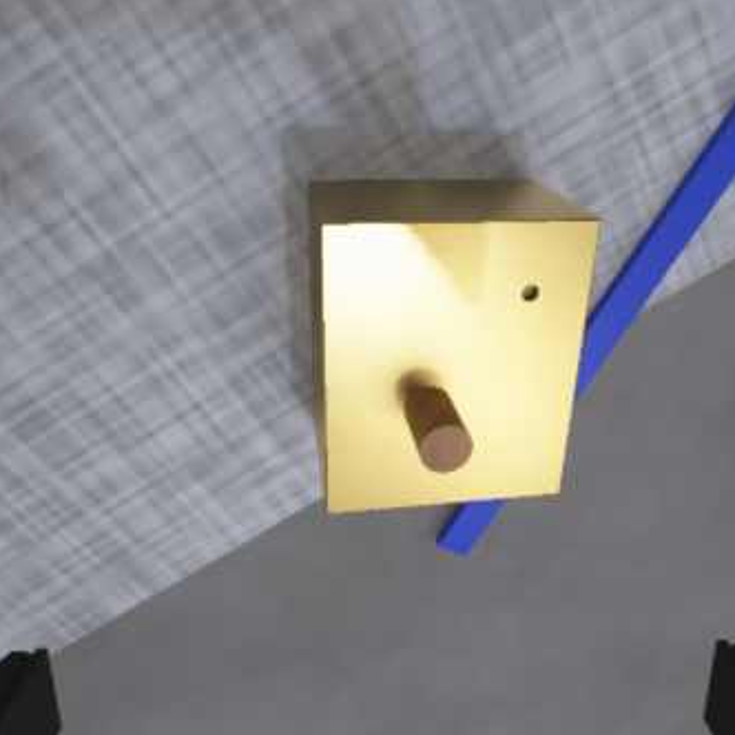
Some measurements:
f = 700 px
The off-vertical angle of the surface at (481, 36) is 90°.
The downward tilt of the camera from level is 63°.
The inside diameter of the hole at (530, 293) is 0.004 metres.
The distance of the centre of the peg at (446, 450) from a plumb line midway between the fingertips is 0.023 metres.
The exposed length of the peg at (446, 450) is 0.017 metres.
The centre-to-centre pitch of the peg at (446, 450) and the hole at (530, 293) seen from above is 0.034 metres.
